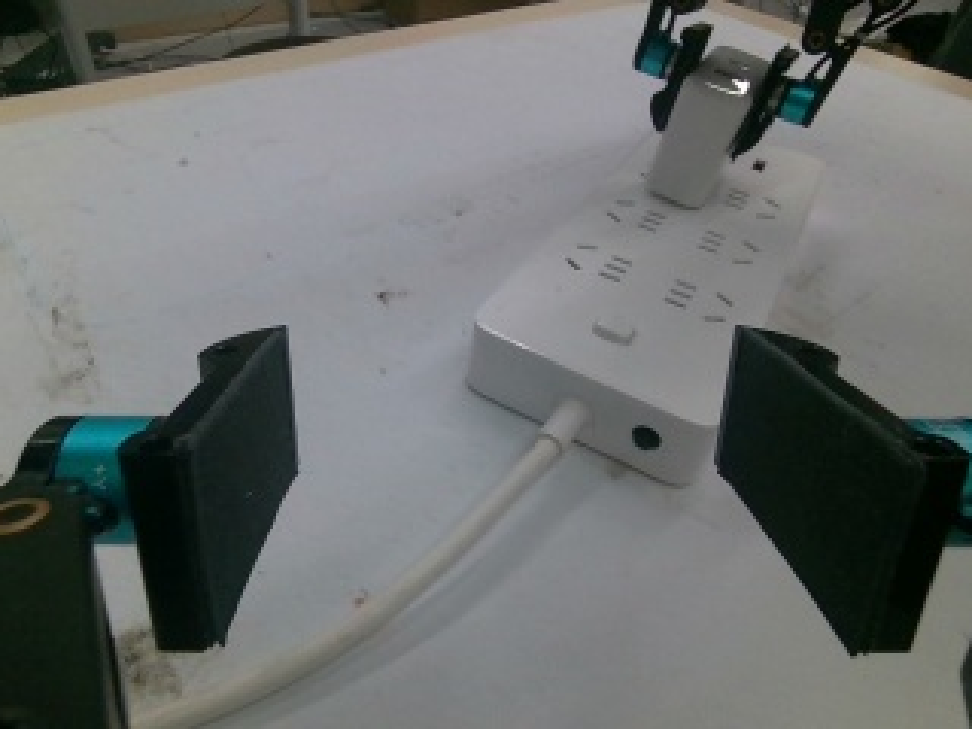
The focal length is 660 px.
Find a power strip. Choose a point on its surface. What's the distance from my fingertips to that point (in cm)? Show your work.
Where the fingertips would meet: at (508, 376), depth ≈ 11.2 cm
Power strip: at (609, 323), depth ≈ 22.1 cm
Forward = object depth - fingertip depth = 22.1 - 11.2 = 10.9 cm
Right of the fingertips ≈ 4.3 cm
Down from the fingertips ≈ -1.6 cm
Total distance = sqrt(forward^2 + right^2 + down^2) = sqrt(10.9^2 + 4.3^2 + (-1.6)^2) = 11.8 cm
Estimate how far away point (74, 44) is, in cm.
152.3
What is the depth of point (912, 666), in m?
0.18
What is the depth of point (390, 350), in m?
0.25
